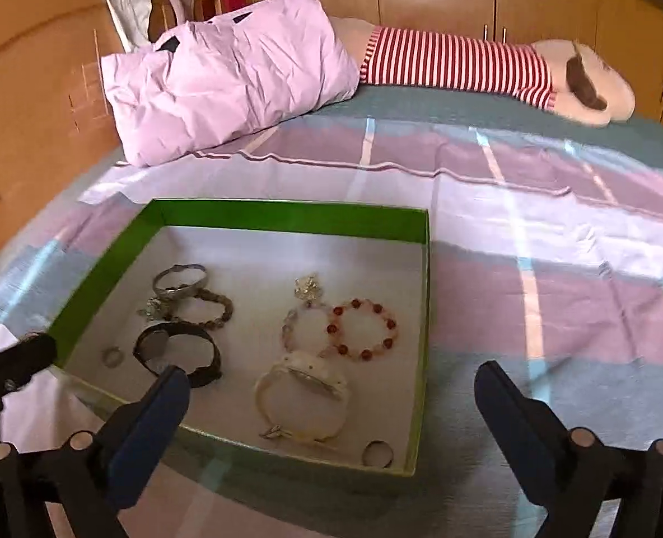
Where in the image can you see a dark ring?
(377, 454)

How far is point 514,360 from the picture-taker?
0.787 feet

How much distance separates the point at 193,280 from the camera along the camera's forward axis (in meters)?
0.334

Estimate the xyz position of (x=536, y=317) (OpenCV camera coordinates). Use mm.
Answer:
(182, 44, 266)

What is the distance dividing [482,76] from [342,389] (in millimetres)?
896

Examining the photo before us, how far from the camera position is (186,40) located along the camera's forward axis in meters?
0.518

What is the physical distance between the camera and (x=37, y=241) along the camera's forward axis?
0.418 metres

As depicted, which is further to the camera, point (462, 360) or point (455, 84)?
point (455, 84)

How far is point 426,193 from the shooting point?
0.421 meters

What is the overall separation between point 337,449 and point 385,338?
0.098m

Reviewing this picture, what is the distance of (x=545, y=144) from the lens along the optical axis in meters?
0.522

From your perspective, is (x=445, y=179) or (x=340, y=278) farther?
(x=445, y=179)

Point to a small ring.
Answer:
[113, 356]

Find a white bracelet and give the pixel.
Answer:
(300,397)

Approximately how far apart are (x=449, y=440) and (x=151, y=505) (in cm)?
21.3

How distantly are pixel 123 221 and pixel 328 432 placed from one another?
417 millimetres

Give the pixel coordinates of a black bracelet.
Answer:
(180, 347)

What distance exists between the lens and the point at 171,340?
28.1 centimetres

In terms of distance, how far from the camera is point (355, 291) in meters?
0.308

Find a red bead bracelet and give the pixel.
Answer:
(362, 330)

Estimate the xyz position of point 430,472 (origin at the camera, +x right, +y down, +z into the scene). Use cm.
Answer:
(6.3, 13.2, 18.8)

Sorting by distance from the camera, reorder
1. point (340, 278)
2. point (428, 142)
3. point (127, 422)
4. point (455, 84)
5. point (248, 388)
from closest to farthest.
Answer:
point (127, 422) < point (248, 388) < point (340, 278) < point (428, 142) < point (455, 84)

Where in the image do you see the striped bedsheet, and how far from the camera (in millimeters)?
[592, 296], 271 millimeters
